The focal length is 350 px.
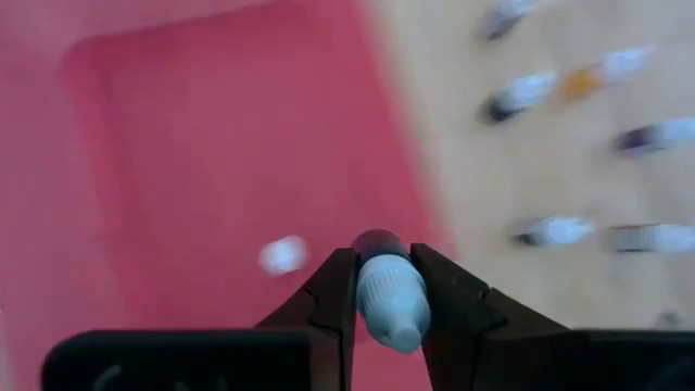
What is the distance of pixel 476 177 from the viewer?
241 mm

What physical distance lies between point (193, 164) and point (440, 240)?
166mm

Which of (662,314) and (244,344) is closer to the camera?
(244,344)

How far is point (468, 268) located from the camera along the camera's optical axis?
23.3 cm

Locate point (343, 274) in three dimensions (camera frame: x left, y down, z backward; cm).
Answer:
(0.1, 1.8, -8.1)

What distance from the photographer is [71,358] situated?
34 millimetres

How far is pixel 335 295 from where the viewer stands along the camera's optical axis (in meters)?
0.069

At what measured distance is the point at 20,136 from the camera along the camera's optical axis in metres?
0.208

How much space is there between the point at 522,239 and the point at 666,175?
126 millimetres

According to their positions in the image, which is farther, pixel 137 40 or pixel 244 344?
pixel 137 40

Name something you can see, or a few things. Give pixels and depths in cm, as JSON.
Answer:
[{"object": "tiny food coloring bottle", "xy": [388, 293], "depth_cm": 7.9}]

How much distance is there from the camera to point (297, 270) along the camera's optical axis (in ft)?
0.722

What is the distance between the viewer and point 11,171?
20.5 centimetres

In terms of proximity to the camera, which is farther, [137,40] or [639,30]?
[639,30]

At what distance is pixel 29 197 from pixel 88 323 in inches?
3.25

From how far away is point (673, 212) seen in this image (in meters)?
0.255

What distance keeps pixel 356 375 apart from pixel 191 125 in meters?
0.187

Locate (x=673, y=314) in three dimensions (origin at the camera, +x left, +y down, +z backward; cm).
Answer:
(-22.7, 8.2, -24.4)
